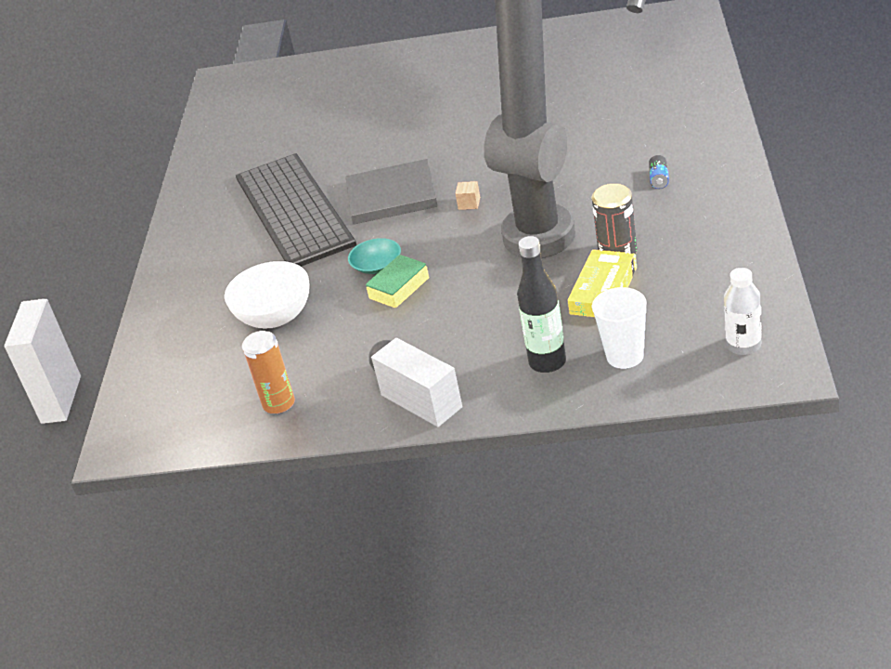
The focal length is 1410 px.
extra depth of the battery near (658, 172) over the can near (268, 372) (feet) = 1.1
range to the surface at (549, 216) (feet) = 7.9
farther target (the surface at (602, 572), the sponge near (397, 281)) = surface at (602, 572)
